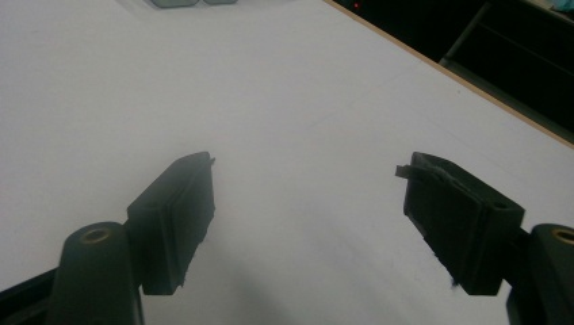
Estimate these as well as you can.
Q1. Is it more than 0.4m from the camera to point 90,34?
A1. no

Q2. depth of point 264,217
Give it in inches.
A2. ~6.2in

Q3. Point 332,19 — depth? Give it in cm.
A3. ~41.1cm

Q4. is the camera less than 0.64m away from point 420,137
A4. yes

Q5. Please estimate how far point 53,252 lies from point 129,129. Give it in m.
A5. ~0.077m

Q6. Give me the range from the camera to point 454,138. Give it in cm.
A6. ~28.7cm

